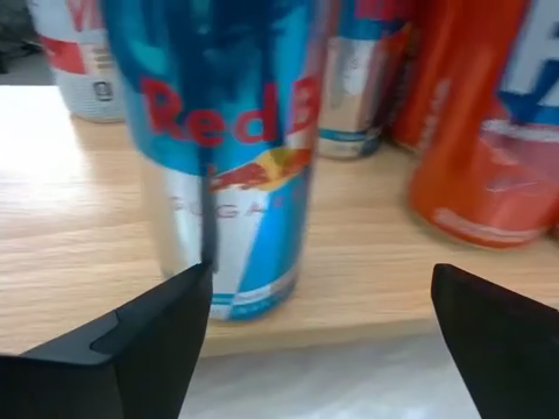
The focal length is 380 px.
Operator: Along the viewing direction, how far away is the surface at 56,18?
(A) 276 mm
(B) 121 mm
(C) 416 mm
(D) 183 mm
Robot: (D)
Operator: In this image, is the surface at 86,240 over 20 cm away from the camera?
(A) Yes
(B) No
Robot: (B)
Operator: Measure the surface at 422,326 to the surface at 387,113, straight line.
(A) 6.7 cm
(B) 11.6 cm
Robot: (B)
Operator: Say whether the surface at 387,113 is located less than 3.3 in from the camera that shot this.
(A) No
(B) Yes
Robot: (A)
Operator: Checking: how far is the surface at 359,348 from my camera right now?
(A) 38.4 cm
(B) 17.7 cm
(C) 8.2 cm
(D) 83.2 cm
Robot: (B)
